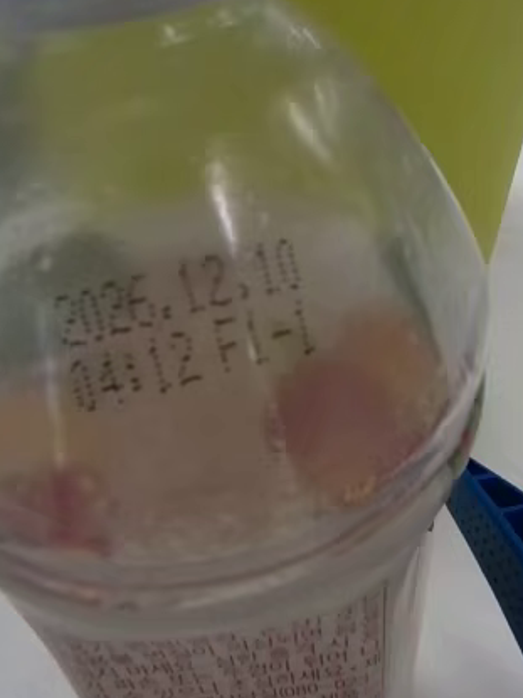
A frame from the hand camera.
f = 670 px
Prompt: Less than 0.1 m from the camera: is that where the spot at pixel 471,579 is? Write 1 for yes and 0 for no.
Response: 0

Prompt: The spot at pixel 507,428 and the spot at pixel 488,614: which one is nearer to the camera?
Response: Going with the spot at pixel 488,614.

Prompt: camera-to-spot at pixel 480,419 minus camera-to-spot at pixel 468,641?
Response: Estimated 0.051 m.

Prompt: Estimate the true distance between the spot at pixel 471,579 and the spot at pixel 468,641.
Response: Roughly 0.018 m in a straight line.

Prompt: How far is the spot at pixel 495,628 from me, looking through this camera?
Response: Somewhere near 0.193 m.

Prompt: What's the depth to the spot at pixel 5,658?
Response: Around 0.192 m.

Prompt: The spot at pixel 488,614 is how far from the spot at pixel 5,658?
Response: About 0.138 m, straight-line.

